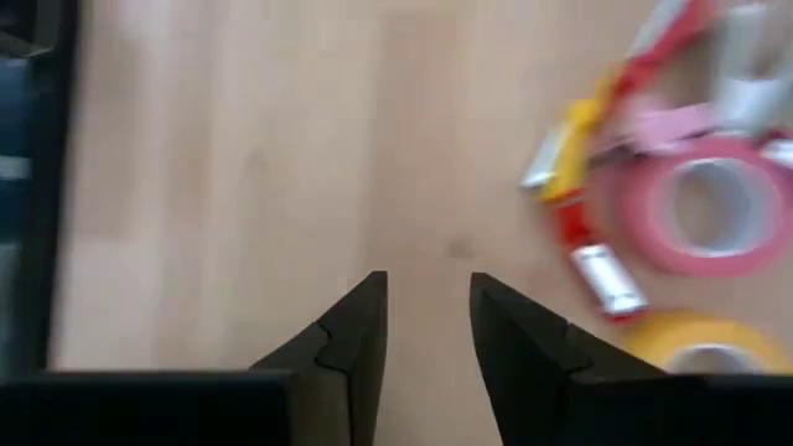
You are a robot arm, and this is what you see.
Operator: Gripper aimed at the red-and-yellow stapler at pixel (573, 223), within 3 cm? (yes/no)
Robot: no
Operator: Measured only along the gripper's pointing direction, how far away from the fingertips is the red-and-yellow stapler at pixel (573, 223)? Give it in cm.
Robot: approximately 7.9 cm
